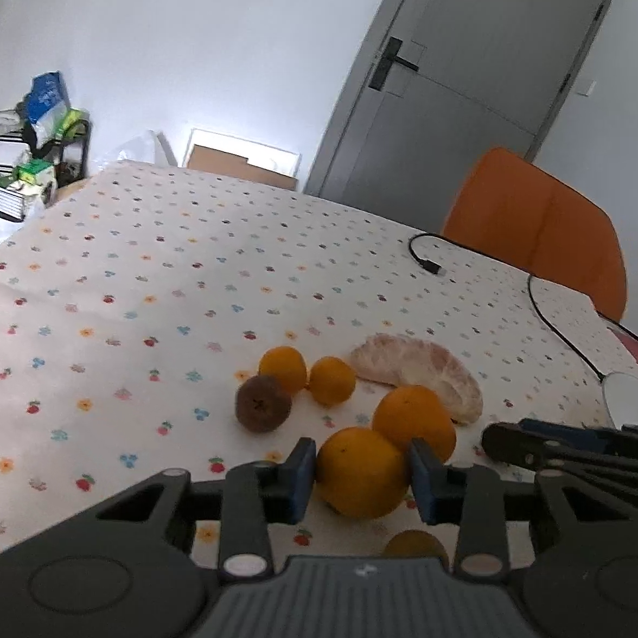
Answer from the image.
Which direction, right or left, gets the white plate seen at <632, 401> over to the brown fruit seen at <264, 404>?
Left.
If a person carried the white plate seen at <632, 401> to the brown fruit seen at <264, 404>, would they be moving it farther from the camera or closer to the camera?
Closer.
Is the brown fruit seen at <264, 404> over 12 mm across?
Yes.
